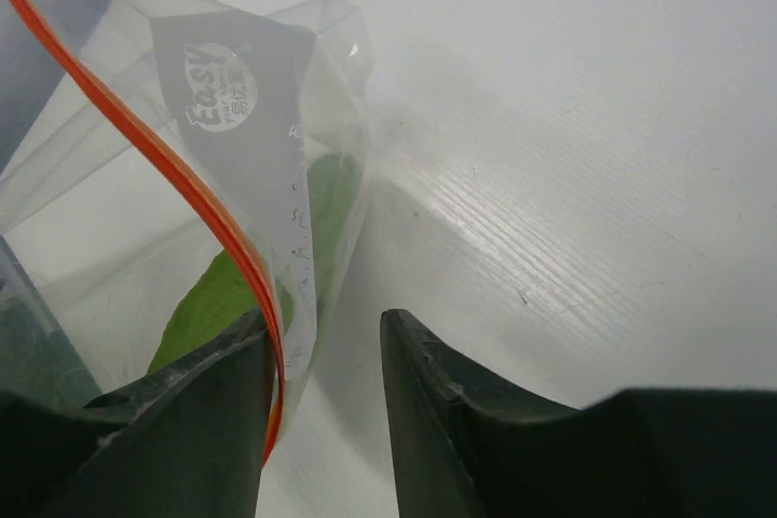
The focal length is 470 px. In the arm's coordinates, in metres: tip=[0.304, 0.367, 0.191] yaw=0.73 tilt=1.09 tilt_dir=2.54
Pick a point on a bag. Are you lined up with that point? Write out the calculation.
Bag: at (80, 275)
Going straight down, the gripper lands at: (438, 325)
Offset right in the image ≈ -0.350 m
Offset up in the image ≈ 0.049 m
Image right, in the arm's axes = (cos(yaw), sin(yaw)) = (cos(0.73), sin(0.73)) = (0.745, 0.667)
Image up, in the arm's axes = (-sin(yaw), cos(yaw)) = (-0.667, 0.745)
Move = offset right × image right + offset up × image up = -0.350 × (0.745, 0.667) + 0.049 × (-0.667, 0.745) = (-0.293, -0.197) m
Target = tip + move = (0.304, 0.367) + (-0.293, -0.197) = (0.011, 0.170) m
Distance to move = √((-0.293)² + (-0.197)²) = 0.353 m
Lined up (within 0.02 m)? 0.353 ≥ 0.02, so no
